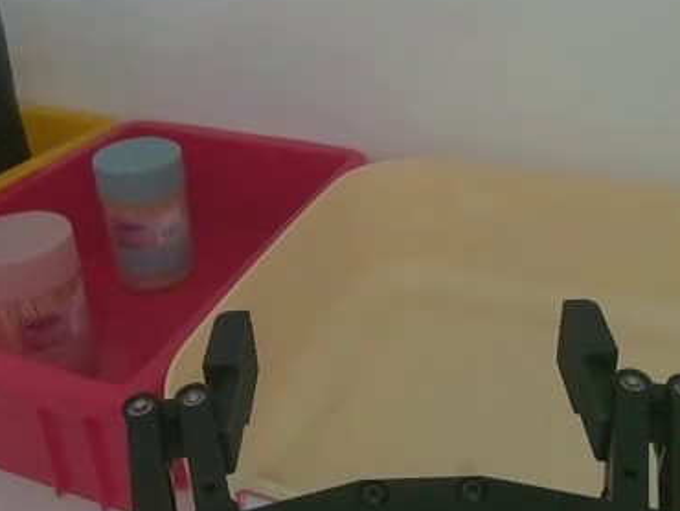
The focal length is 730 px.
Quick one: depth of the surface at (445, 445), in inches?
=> 13 in.
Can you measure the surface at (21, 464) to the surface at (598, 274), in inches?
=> 12 in.
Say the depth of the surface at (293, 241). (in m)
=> 0.35 m.
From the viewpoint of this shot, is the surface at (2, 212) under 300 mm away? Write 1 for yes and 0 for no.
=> 0
